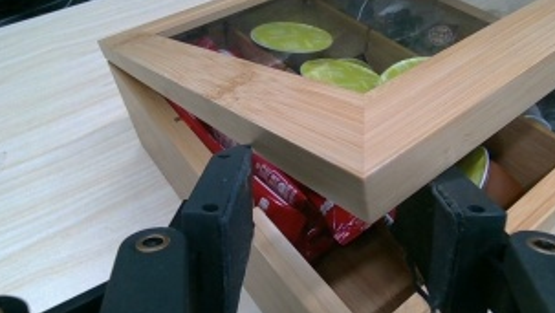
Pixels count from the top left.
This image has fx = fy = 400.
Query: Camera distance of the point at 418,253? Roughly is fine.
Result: Approx. 9 cm.
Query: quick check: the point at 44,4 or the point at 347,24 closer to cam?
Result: The point at 347,24.
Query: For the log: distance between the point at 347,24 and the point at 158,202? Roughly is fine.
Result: Approx. 18 cm.
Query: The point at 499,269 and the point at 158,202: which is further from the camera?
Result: The point at 158,202.
